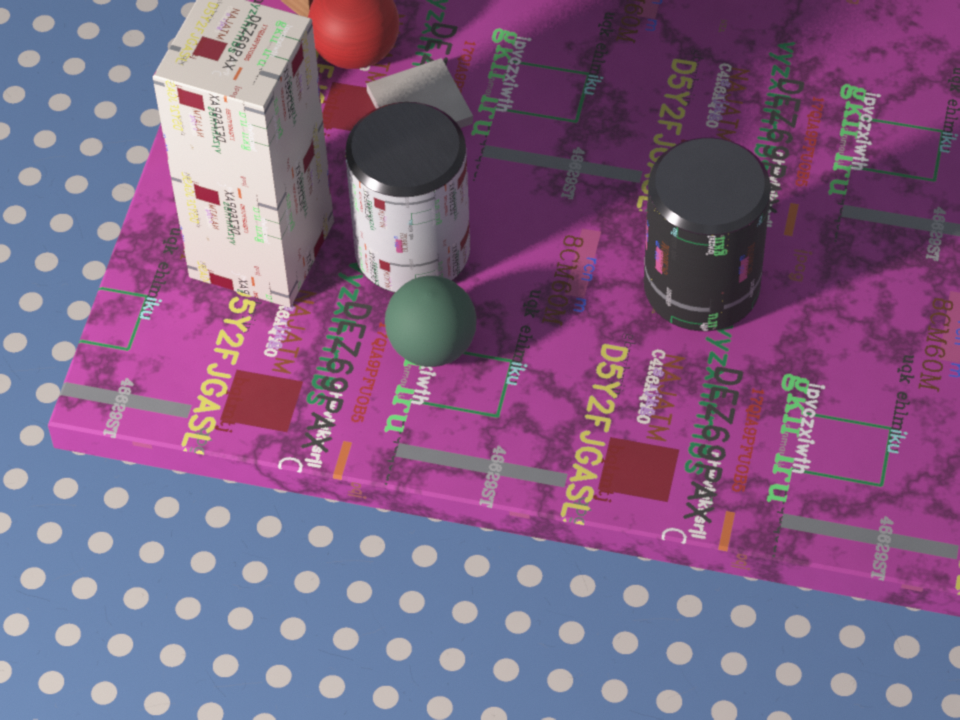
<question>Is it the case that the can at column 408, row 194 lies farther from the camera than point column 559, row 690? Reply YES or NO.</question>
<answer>NO</answer>
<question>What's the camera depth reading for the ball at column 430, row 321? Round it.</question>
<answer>approximately 1.7 meters</answer>
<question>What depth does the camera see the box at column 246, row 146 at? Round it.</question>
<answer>approximately 1.6 meters</answer>
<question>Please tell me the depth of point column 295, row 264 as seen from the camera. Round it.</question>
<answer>approximately 1.8 meters</answer>
